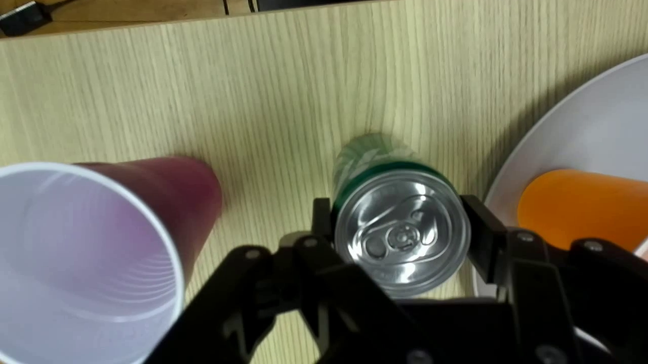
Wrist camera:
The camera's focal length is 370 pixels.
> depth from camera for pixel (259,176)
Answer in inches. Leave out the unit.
10.1
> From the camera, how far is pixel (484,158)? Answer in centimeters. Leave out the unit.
25.1
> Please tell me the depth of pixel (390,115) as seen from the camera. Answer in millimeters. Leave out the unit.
245
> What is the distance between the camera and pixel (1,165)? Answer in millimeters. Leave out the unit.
253
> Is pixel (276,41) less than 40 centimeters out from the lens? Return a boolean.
true
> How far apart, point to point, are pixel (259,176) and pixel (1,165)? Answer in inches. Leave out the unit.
6.9
